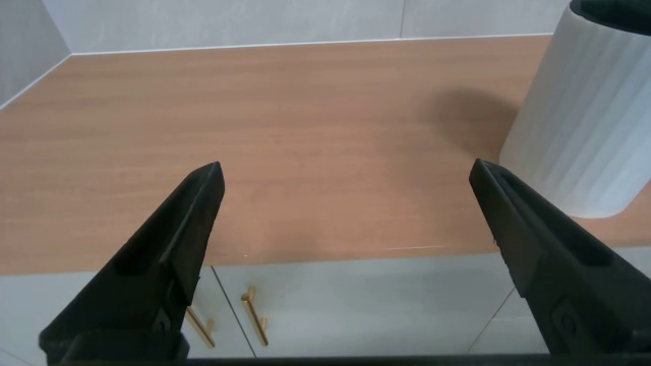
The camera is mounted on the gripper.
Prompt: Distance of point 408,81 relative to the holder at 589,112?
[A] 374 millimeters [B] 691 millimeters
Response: A

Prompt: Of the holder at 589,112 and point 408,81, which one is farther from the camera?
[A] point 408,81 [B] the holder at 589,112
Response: A

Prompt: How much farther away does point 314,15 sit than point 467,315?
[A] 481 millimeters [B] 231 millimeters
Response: B

